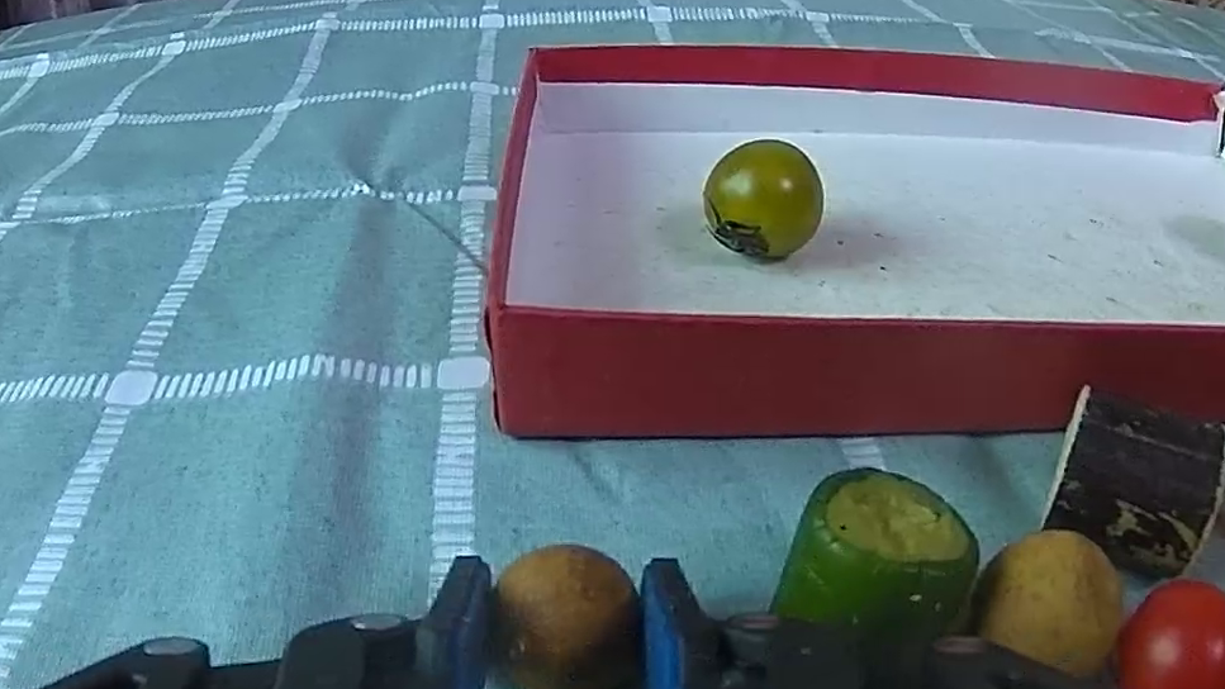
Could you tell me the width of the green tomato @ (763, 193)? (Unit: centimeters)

about 3.5 cm

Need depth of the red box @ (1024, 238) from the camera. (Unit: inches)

about 11.5 in

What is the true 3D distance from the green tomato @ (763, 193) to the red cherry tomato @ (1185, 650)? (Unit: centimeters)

about 16.8 cm

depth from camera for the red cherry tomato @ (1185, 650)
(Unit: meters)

about 0.133 m

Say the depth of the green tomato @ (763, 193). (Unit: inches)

about 10.2 in

